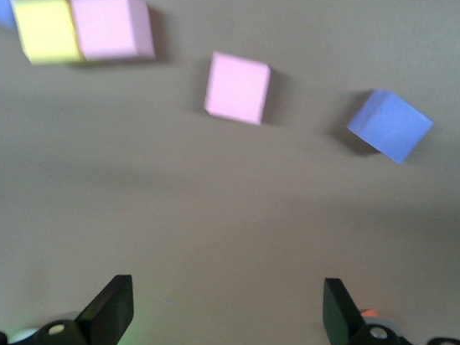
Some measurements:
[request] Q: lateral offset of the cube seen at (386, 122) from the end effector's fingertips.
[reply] right 6.3 inches
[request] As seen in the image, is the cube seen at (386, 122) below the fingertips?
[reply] no
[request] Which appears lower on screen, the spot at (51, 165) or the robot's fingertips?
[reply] the robot's fingertips
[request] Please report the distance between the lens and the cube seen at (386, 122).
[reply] roughly 14.0 inches
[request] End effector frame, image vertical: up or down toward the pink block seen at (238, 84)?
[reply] up
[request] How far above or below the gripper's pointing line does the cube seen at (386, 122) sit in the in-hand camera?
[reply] up 3.9 inches
